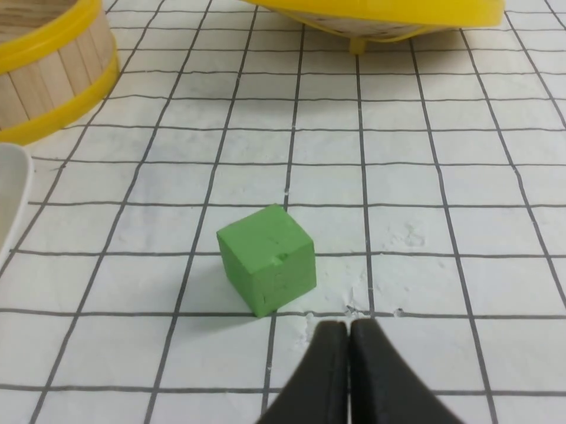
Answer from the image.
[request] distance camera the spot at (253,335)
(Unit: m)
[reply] 0.259 meters.
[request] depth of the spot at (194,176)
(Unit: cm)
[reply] 35.2 centimeters.
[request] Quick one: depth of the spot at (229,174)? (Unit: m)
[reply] 0.352 meters.
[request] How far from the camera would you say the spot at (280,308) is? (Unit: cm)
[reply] 26.9 centimeters.
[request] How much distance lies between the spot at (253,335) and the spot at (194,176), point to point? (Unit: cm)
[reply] 13.1 centimeters.
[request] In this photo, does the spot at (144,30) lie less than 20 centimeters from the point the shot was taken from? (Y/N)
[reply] N.
